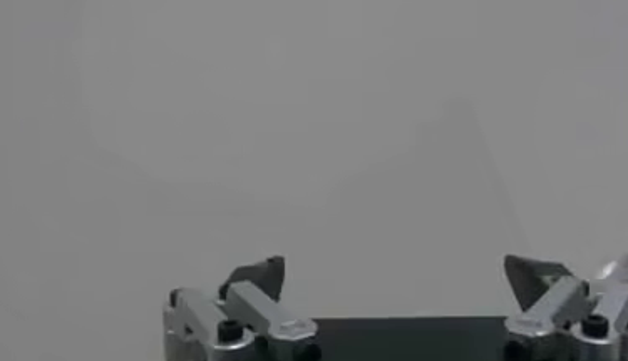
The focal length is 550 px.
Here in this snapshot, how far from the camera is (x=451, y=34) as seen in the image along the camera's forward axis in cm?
60.0

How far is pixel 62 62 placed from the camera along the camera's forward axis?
0.663 m

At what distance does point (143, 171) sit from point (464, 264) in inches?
14.85

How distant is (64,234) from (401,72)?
0.426 meters

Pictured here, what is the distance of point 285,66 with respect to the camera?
627mm

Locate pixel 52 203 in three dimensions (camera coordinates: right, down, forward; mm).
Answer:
(-298, 24, 665)

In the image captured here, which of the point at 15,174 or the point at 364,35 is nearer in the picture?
the point at 364,35

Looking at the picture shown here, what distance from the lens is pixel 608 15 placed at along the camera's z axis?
57.4 centimetres

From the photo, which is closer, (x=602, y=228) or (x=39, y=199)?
(x=602, y=228)

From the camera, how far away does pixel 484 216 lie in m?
0.594

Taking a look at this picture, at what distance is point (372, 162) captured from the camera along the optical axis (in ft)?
2.009

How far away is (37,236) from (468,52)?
534 millimetres

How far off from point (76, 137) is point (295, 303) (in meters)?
0.317

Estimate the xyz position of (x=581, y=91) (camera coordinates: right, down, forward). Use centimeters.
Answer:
(29.7, -9.8, 57.8)

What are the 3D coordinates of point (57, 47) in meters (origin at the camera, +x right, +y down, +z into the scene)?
(-0.299, -0.157, 0.663)

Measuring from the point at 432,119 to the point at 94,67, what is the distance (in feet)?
1.301

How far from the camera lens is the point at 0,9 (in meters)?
0.673

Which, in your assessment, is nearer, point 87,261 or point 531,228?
point 531,228

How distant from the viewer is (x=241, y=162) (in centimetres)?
63.4

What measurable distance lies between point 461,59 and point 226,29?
0.889ft

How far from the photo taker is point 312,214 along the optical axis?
2.040ft
